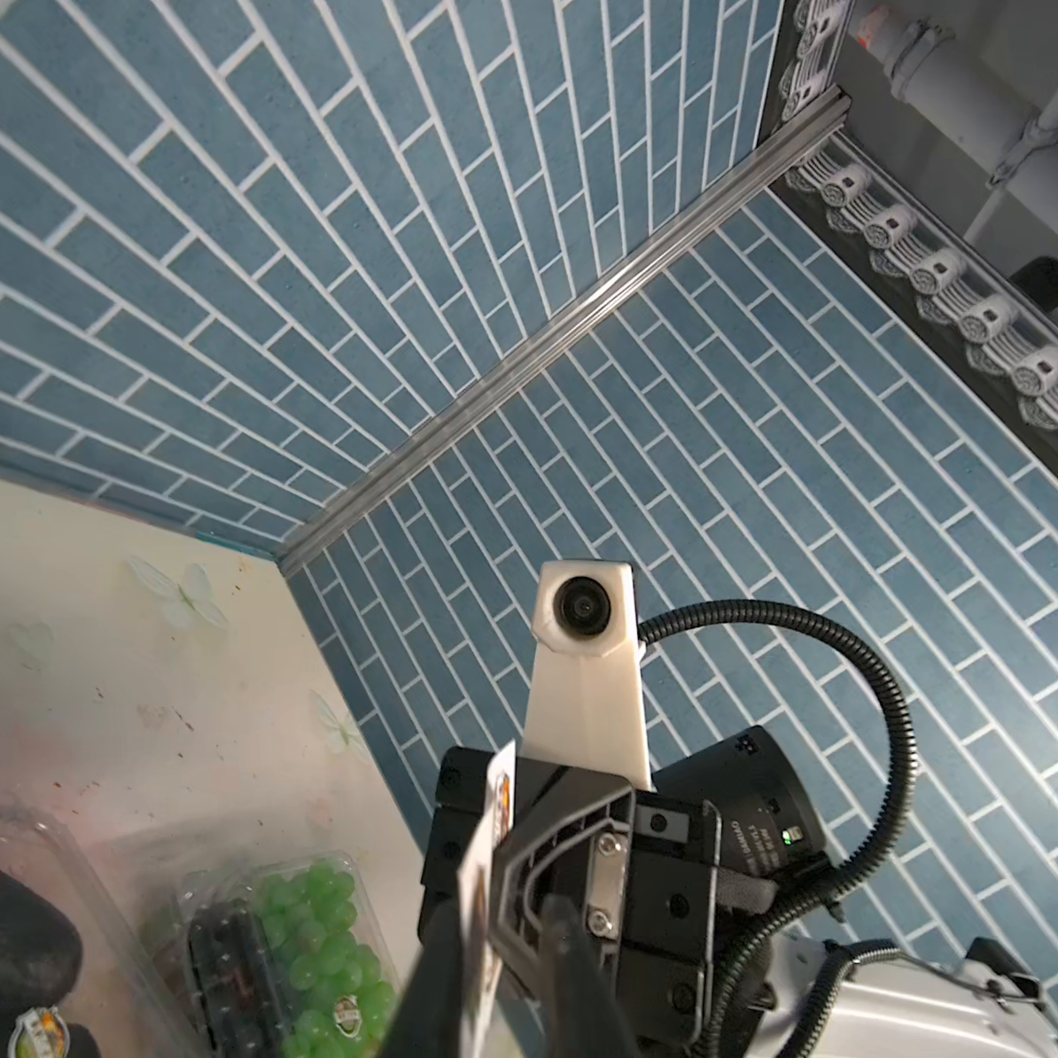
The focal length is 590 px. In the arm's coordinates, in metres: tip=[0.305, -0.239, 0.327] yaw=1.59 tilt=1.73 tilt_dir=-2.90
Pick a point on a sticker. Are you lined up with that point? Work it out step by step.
Sticker: pixel (41, 1031)
Going straight down, the gripper lands: left of the picture
Error right in the picture: about 0.005 m
Error up in the picture: about 0.110 m
Picture right, in the arm's axes = (cos(yaw), sin(yaw)) = (cos(1.59), sin(1.59)) = (-0.019, 1.000)
Picture up, in the arm's axes = (-sin(yaw), cos(yaw)) = (-1.000, -0.019)
Move = error right * picture right + error up * picture up = 0.005 * (-0.019, 1.000) + 0.110 * (-1.000, -0.019) = (-0.110, 0.003) m
Goal = tip + move = (0.305, -0.239) + (-0.110, 0.003) = (0.195, -0.236) m
Length of the move = sqrt((-0.110)^2 + 0.003^2) = 0.110 m
Lined up (within 0.02 m)? 0.110 >= 0.02, so no
